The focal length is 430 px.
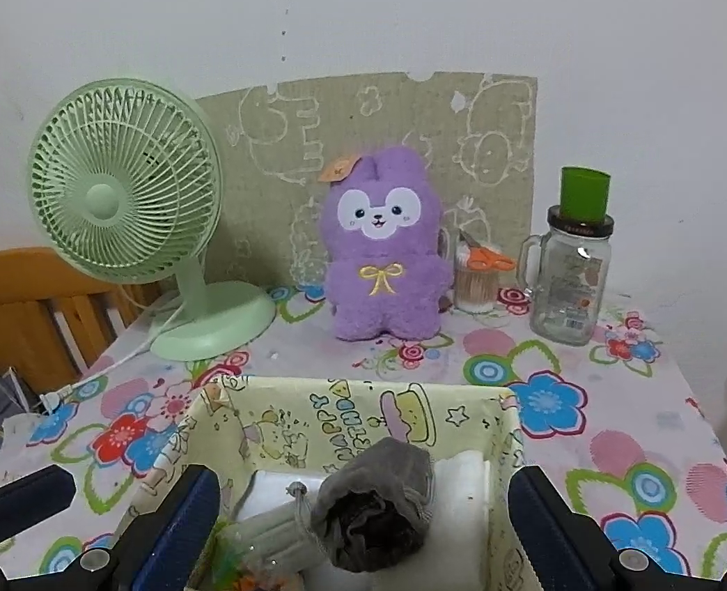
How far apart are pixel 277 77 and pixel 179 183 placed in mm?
227

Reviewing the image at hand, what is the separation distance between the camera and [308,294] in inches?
22.95

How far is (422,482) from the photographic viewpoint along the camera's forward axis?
8.07 inches

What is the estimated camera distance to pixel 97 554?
0.064 metres

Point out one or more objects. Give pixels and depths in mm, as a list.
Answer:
- grey pouch (374, 514): 199 mm
- purple plush (384, 256): 444 mm

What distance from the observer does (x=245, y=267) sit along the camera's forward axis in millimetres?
613

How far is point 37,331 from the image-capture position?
2.293 feet

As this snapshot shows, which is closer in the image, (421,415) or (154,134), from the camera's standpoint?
(421,415)

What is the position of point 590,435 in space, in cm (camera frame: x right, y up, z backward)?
(19.5, -11.3, -31.5)

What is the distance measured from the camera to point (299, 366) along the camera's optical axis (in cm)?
43.9

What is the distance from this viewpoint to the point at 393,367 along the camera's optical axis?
16.79 inches

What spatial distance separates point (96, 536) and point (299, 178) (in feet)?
1.524

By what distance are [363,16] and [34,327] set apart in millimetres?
817

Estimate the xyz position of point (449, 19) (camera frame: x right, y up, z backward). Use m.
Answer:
(0.099, 0.330, -0.423)

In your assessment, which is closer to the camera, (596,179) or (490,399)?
(490,399)

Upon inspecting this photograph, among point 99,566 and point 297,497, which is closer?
point 99,566

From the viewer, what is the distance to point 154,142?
0.323 m

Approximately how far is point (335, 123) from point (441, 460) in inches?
16.42
